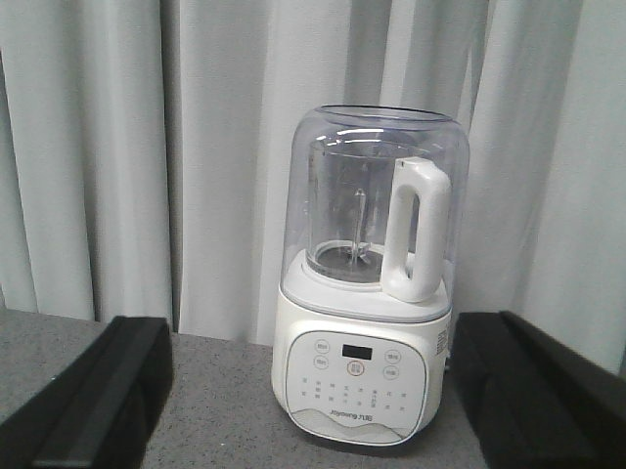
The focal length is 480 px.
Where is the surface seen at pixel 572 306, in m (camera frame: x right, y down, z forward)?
(0.346, 0.116, 0.650)

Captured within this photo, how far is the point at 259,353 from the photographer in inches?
27.87

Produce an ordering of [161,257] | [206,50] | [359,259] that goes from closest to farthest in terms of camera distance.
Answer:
[359,259]
[206,50]
[161,257]

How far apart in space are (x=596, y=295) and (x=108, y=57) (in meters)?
0.718

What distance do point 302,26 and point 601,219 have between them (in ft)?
1.450

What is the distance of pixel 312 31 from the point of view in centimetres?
58.6

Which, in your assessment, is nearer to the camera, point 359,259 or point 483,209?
point 359,259

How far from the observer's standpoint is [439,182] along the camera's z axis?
469 mm

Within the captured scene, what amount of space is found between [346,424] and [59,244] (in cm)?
50.2

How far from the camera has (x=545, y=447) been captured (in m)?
0.068

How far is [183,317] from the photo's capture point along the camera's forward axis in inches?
29.10

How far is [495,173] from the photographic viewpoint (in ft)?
2.014

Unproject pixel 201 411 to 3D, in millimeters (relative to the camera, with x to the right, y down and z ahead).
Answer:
(-133, 232, 587)

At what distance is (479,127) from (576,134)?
0.123 metres

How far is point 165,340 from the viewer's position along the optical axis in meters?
0.101

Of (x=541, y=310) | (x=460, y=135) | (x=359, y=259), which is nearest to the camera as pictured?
(x=460, y=135)

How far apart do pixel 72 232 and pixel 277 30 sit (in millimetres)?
421

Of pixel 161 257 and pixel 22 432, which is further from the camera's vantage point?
pixel 161 257

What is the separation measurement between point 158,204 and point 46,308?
27.0 centimetres

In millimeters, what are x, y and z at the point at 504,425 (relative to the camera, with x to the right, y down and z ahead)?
(31, 33, 78)

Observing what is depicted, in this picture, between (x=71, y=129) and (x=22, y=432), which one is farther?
(x=71, y=129)

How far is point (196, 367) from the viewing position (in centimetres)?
66.7

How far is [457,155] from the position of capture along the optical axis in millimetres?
488
